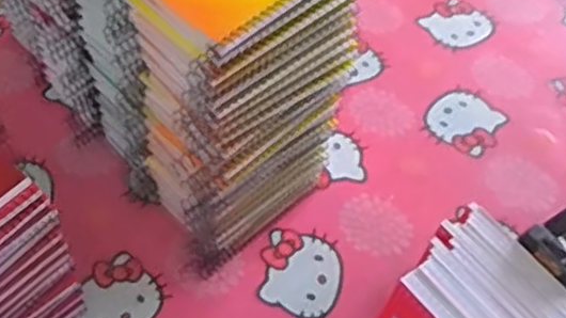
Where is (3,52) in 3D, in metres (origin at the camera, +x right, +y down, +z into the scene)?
(-0.313, -0.119, 0.772)

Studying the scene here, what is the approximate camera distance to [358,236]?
68.0 centimetres

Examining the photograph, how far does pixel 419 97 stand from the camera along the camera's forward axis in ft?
2.587

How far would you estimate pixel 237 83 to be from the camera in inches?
18.08

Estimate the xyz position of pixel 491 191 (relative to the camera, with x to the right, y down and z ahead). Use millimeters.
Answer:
(199, 31, 729)

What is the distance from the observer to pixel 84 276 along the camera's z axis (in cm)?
62.2

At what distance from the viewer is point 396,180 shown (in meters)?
0.723

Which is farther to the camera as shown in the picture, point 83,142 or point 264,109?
point 83,142

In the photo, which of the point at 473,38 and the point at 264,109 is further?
the point at 473,38

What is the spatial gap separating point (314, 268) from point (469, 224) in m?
0.138

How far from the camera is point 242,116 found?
49.2 cm

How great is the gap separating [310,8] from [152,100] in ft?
0.483

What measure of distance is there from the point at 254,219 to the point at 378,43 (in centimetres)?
30.3

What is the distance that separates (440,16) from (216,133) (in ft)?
1.574

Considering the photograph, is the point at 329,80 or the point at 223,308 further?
the point at 223,308

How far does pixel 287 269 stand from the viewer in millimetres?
652

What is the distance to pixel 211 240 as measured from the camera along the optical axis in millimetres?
593

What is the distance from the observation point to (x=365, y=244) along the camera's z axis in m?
0.675

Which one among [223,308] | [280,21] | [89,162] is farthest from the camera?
[89,162]

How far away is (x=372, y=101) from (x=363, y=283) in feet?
0.707

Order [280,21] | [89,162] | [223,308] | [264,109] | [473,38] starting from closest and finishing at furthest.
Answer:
[280,21]
[264,109]
[223,308]
[89,162]
[473,38]

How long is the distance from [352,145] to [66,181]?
0.288 m

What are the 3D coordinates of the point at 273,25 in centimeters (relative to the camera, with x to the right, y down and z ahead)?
(-0.6, -8.4, 44.8)
